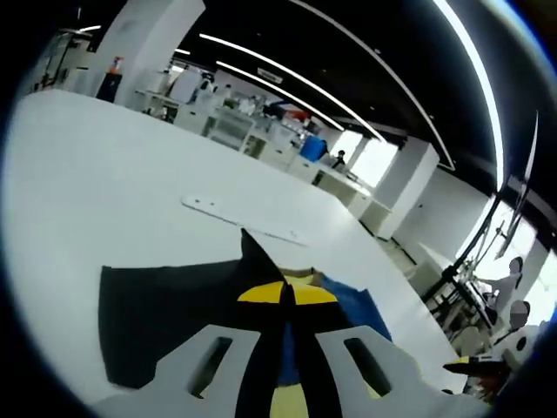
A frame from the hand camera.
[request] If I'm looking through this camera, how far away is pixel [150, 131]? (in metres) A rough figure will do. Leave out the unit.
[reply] 0.5
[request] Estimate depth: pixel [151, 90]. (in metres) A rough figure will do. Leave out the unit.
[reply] 1.5
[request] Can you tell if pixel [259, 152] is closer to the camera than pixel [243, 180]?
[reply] No.
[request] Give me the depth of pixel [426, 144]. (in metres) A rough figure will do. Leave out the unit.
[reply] 3.3
